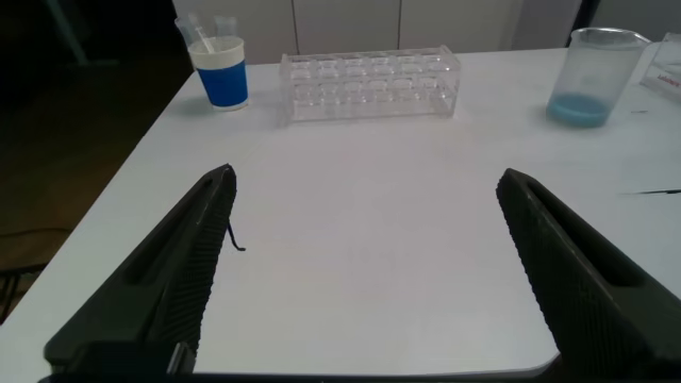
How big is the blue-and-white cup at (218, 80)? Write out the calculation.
Physical span ~ 10.6 cm
Endpoints: (215, 37), (221, 110)
Span in pixels = sqrt((221 - 215)**2 + (110 - 37)**2) = 73 px
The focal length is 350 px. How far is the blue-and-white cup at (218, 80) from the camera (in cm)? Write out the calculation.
Depth = focal length * physical span / span in pixels = 350 * 10.6 / 73 = 50.8 cm
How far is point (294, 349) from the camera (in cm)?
24.6
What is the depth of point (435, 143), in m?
0.432
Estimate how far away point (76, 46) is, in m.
2.847
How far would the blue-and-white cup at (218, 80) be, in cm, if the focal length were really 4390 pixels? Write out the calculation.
Depth = focal length * physical span / span in pixels = 4390 * 10.6 / 73 = 637.5 cm
